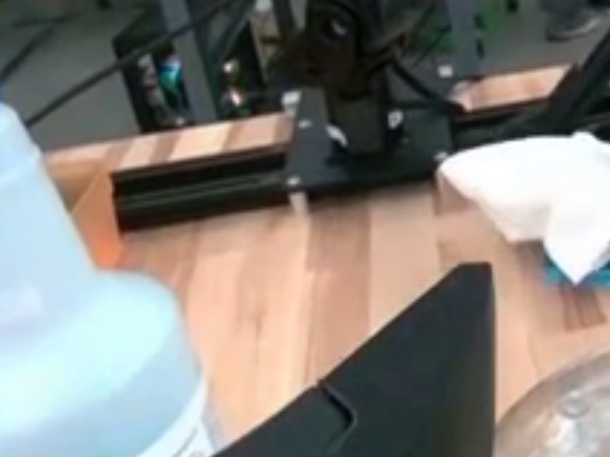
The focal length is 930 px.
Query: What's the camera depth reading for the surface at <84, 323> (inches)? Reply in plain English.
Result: That's 11.5 in.
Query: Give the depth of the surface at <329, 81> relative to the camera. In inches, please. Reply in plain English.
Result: Close to 26.7 in.
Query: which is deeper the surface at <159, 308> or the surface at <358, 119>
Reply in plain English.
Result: The farther one is the surface at <358, 119>.
